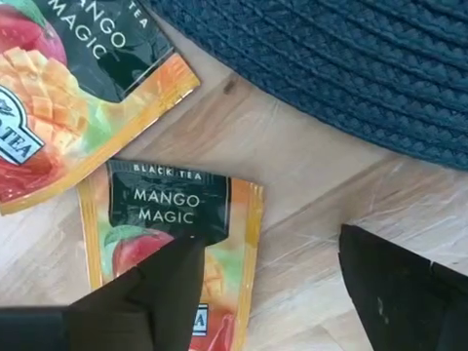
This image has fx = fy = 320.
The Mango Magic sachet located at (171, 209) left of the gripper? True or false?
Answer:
True
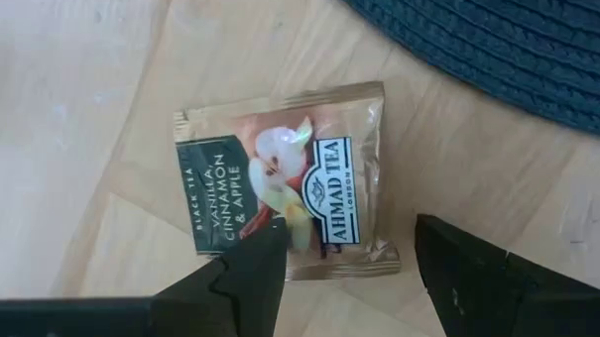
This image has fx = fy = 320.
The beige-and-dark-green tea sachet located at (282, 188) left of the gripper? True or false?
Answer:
True
